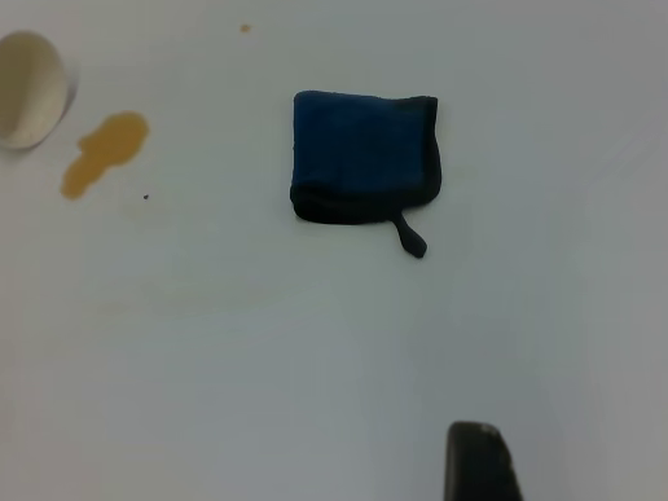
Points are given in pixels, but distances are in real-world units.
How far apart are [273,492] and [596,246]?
27.8 centimetres

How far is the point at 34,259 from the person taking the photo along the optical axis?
1.862 ft

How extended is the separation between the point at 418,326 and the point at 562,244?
12.2 centimetres

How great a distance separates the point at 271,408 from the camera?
1.634 ft

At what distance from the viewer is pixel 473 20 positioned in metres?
0.69

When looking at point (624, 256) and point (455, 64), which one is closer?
point (624, 256)

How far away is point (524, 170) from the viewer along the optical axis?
0.59 meters

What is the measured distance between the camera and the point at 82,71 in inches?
26.31

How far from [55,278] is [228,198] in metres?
0.14

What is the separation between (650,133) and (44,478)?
1.616 ft

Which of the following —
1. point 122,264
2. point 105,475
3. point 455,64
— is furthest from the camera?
point 455,64

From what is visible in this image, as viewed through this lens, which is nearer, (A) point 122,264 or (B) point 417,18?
(A) point 122,264

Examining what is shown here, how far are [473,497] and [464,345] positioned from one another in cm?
42.4

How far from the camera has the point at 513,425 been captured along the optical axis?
1.597 ft

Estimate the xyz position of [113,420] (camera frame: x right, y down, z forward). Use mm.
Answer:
(-140, 108, 498)

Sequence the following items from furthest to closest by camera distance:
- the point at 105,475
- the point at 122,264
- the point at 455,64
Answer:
the point at 455,64 → the point at 122,264 → the point at 105,475

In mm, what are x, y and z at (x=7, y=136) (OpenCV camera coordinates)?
(-252, -88, 610)

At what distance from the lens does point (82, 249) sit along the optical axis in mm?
571

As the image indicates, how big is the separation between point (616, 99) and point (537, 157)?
8.9 centimetres

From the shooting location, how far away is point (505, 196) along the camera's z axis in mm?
582

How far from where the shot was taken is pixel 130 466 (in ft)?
1.58

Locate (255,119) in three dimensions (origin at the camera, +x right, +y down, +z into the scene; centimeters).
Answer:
(-6.3, -10.5, 63.2)

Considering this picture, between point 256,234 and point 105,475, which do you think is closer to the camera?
point 105,475
